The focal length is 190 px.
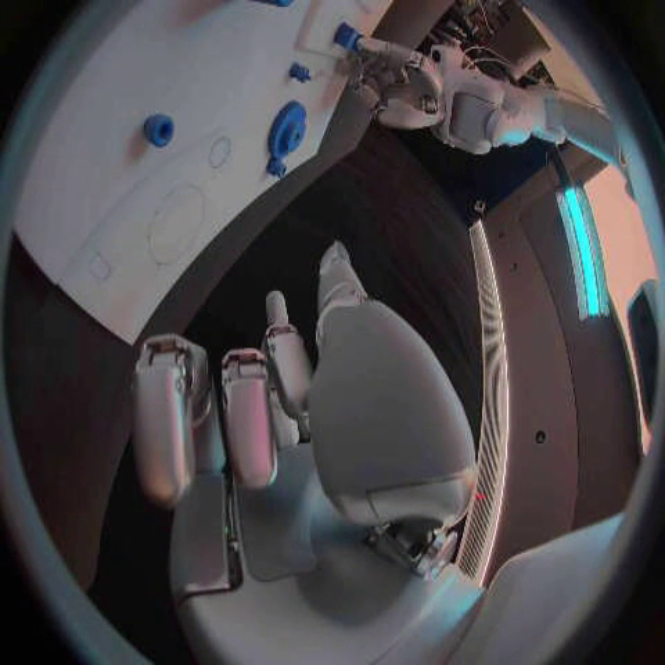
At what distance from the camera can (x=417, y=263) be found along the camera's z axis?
3.138 ft

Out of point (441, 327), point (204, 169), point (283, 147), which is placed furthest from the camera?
point (441, 327)

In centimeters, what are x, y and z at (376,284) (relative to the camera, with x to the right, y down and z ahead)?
(20.3, -15.4, 75.5)

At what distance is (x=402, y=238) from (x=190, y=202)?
1.04 meters

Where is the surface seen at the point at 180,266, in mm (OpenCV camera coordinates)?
(-153, -53, 154)

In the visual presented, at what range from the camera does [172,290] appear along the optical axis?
15.6 cm

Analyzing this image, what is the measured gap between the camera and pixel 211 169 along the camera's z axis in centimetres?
12.4

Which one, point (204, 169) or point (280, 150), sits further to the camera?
point (280, 150)

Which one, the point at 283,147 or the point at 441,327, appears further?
the point at 441,327

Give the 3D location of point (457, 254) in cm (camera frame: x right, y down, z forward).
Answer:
(115.4, -54.4, 136.6)

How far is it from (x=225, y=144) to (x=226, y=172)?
0.03 meters

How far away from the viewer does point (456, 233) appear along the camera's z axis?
1531 mm

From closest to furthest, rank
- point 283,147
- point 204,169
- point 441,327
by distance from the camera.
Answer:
1. point 204,169
2. point 283,147
3. point 441,327

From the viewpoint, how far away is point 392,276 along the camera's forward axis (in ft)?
2.69

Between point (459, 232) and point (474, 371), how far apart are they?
4.262 ft

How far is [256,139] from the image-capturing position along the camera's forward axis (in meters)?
0.15

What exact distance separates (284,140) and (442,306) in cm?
108.9

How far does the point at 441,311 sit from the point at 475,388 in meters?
0.51

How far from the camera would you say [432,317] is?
0.90 metres

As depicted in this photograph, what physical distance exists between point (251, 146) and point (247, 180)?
3.8cm

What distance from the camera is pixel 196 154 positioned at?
0.10 meters

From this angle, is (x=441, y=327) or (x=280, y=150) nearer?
(x=280, y=150)

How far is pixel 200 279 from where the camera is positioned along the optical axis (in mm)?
197
